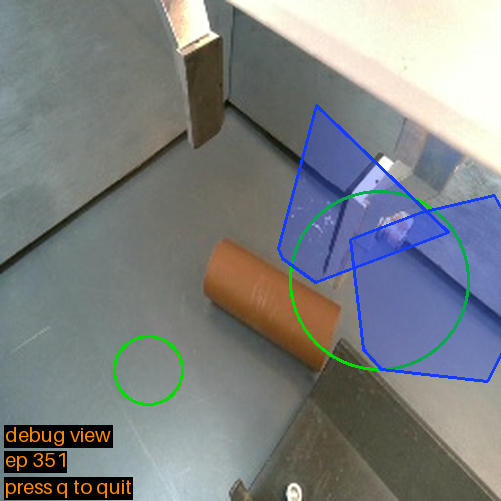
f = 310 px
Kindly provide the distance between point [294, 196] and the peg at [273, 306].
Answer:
Approx. 5.1 in
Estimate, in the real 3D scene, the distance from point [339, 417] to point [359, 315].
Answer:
Approx. 2.9 in
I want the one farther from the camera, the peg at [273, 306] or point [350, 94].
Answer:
Point [350, 94]
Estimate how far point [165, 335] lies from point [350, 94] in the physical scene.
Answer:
Approx. 9.9 in
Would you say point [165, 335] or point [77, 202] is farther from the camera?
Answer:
Point [77, 202]
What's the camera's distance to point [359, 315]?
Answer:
Approx. 10.2 in
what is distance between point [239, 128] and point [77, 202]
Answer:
Approx. 7.6 in
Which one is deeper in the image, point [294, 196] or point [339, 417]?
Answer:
Point [294, 196]
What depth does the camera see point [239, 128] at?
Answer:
Approx. 14.8 in
